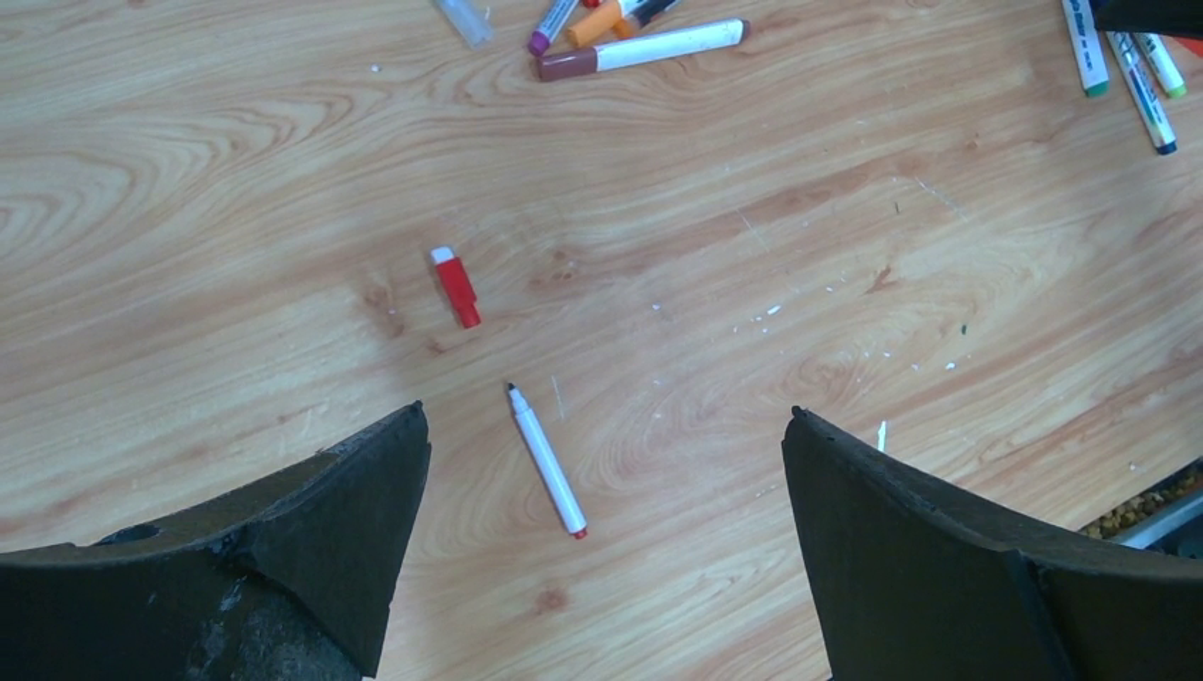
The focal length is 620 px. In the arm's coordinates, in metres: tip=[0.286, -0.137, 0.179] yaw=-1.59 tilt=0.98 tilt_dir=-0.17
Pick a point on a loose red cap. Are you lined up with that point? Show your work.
Loose red cap: pixel (456, 285)
Going straight down, the gripper lands at: (533, 402)
Offset right in the image ≈ -0.040 m
Offset up in the image ≈ 0.055 m
Image right, in the arm's axes = (cos(yaw), sin(yaw)) = (cos(-1.59), sin(-1.59)) = (-0.019, -1.000)
Image up, in the arm's axes = (-sin(yaw), cos(yaw)) = (1.000, -0.019)
Move = offset right · image right + offset up · image up = -0.040 · (-0.019, -1.000) + 0.055 · (1.000, -0.019) = (0.056, 0.039) m
Goal = tip + move = (0.286, -0.137) + (0.056, 0.039) = (0.342, -0.098) m
Length of the move = √(0.056² + 0.039²) = 0.068 m
Lined up (within 0.02 m)? 0.068 ≥ 0.02, so no
